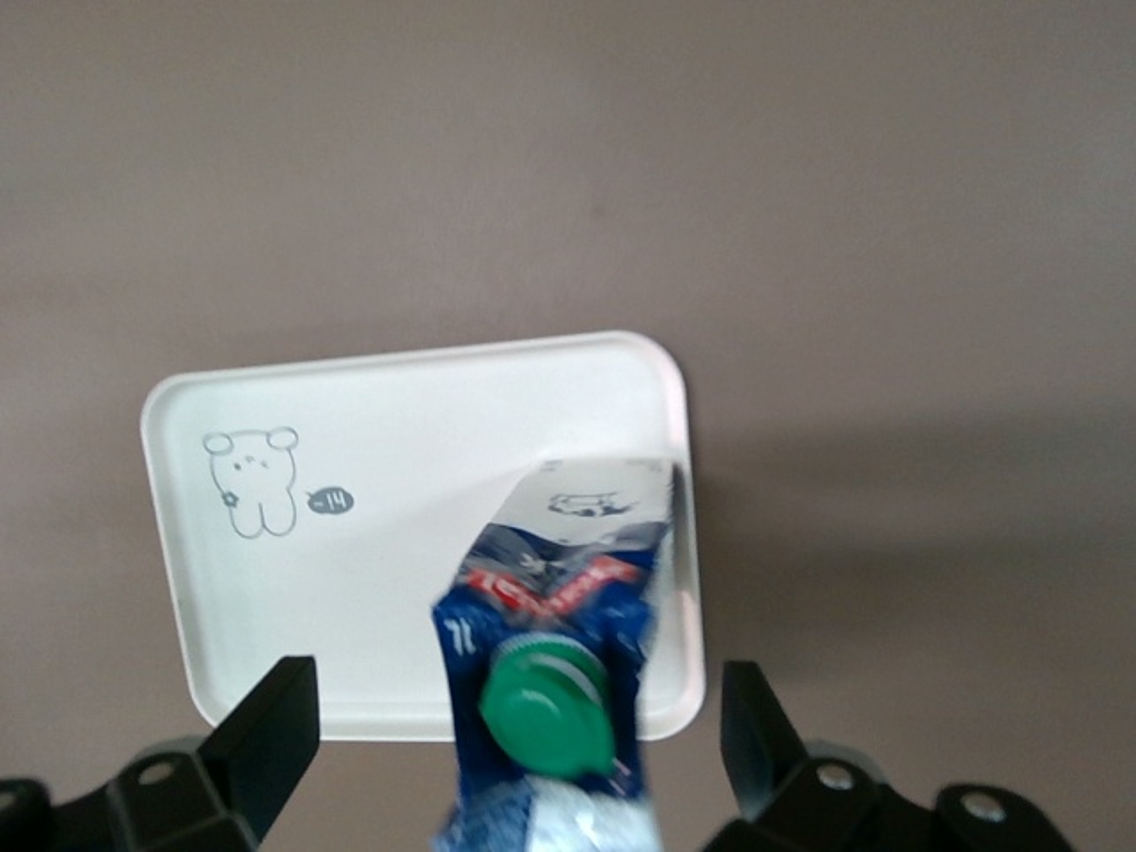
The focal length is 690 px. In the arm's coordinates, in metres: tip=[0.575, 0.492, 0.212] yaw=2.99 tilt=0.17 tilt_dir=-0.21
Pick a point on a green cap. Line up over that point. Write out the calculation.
Green cap: at (547, 712)
Spot straight below the gripper: (527, 678)
Offset right in the image ~ 0.005 m
Offset up in the image ~ -0.006 m
Image right, in the arm's axes = (cos(yaw), sin(yaw)) = (cos(2.99), sin(2.99)) = (-0.989, 0.151)
Image up, in the arm's axes = (-sin(yaw), cos(yaw)) = (-0.151, -0.989)
Move = offset right * image right + offset up * image up = 0.005 * (-0.989, 0.151) + (-0.006) * (-0.151, -0.989) = (-0.004, 0.007) m
Goal = tip + move = (0.575, 0.492) + (-0.004, 0.007) = (0.571, 0.499) m
Distance to move = sqrt((-0.004)**2 + 0.007**2) = 0.008 m
Lined up before the move (within 0.02 m)? 0.008 < 0.02, so yes
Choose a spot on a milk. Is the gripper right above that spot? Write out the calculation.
Milk: at (565, 595)
Spot straight below the gripper: (527, 678)
Offset right in the image ~ 0.004 m
Offset up in the image ~ 0.012 m
Image right, in the arm's axes = (cos(yaw), sin(yaw)) = (cos(2.99), sin(2.99)) = (-0.989, 0.151)
Image up, in the arm's axes = (-sin(yaw), cos(yaw)) = (-0.151, -0.989)
Move = offset right * image right + offset up * image up = 0.004 * (-0.989, 0.151) + 0.012 * (-0.151, -0.989) = (-0.006, -0.011) m
Goal = tip + move = (0.575, 0.492) + (-0.006, -0.011) = (0.569, 0.481) m
Distance to move = sqrt((-0.006)**2 + (-0.011)**2) = 0.013 m
Lined up (within 0.02 m)? 0.013 < 0.02, so yes
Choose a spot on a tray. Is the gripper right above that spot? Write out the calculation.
Tray: at (355, 586)
Spot straight below the gripper: (527, 678)
Offset right in the image ~ -0.147 m
Offset up in the image ~ -0.052 m (measured in the arm's xy plane; from this camera angle, the point appears above the landing spot)
Image right, in the arm's axes = (cos(yaw), sin(yaw)) = (cos(2.99), sin(2.99)) = (-0.989, 0.151)
Image up, in the arm's axes = (-sin(yaw), cos(yaw)) = (-0.151, -0.989)
Move = offset right * image right + offset up * image up = -0.147 * (-0.989, 0.151) + (-0.052) * (-0.151, -0.989) = (0.153, 0.029) m
Goal = tip + move = (0.575, 0.492) + (0.153, 0.029) = (0.728, 0.521) m
Distance to move = sqrt(0.153**2 + 0.029**2) = 0.156 m
Lined up (within 0.02 m)? 0.156 >= 0.02, so no
